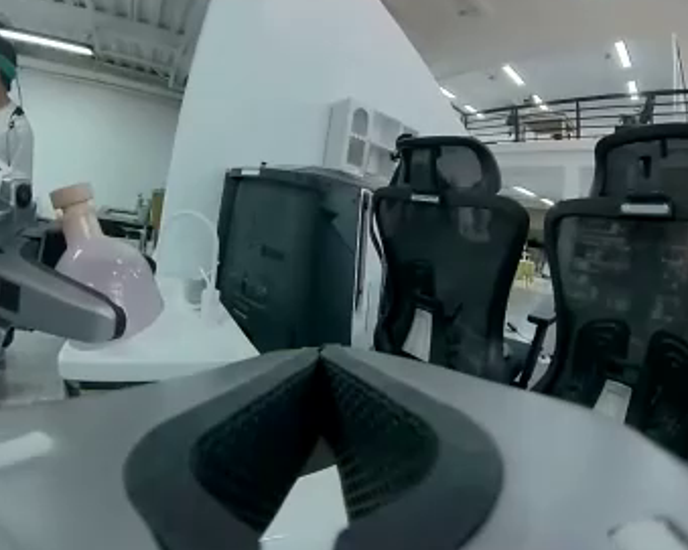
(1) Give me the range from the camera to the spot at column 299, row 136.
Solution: Looks like 221 cm.
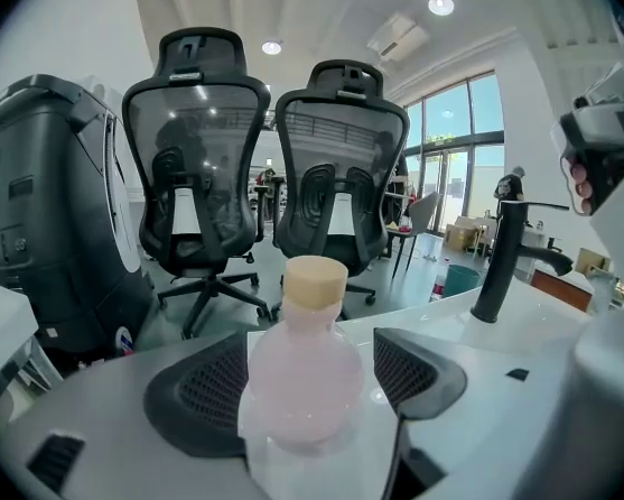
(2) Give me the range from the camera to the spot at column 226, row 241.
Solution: Looks like 60 cm.
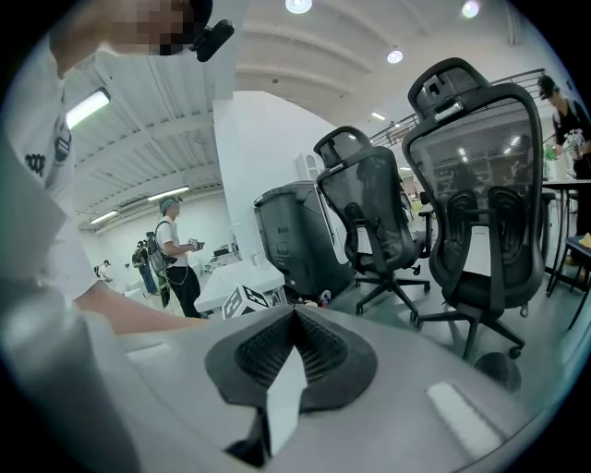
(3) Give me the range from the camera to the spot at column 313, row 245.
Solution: Looks like 105 cm.
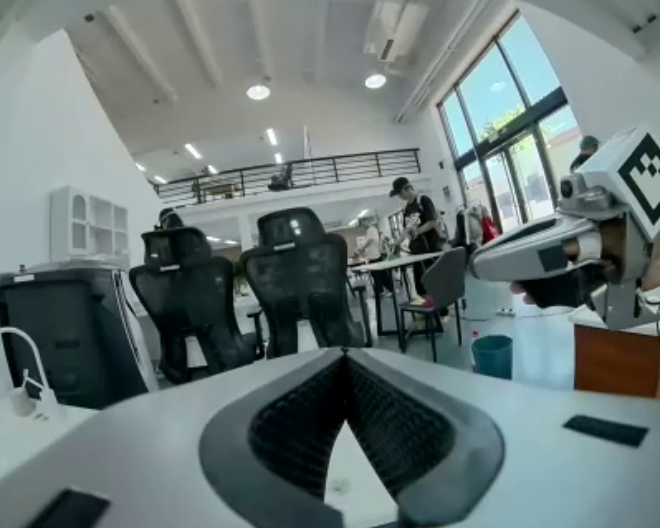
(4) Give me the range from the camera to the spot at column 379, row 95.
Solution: Looks like 585 cm.
